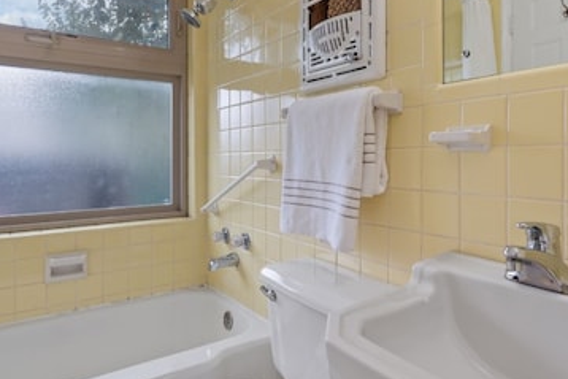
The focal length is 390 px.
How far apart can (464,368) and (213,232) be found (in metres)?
1.50

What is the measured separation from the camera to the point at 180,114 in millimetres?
2224

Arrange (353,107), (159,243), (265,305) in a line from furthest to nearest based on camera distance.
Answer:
(159,243) > (265,305) > (353,107)

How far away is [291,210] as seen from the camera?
4.12 feet

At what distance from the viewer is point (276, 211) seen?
5.26ft

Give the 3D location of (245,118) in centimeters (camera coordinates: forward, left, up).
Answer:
(181, 17, 34)

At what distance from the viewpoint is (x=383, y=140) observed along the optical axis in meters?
1.08

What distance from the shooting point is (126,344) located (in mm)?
1981

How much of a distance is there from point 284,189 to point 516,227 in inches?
27.0

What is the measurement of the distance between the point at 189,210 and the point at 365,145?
1413 millimetres

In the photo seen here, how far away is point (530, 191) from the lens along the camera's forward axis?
802mm

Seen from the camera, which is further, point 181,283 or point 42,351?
point 181,283

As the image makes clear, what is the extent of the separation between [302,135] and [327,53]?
28 cm

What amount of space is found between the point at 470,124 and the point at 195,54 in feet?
5.46

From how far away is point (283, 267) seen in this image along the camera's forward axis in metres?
1.30

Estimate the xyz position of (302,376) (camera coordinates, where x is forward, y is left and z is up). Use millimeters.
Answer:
(1143, -56, -524)

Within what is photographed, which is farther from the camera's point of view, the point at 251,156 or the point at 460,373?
the point at 251,156

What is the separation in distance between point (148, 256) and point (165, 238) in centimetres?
12

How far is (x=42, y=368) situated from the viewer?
5.91ft

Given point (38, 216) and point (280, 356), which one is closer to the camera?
point (280, 356)

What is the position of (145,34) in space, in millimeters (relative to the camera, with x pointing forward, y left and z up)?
(2095, 739, 842)

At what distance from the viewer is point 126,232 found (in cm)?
201

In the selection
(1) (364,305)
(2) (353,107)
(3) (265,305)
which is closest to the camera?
(1) (364,305)
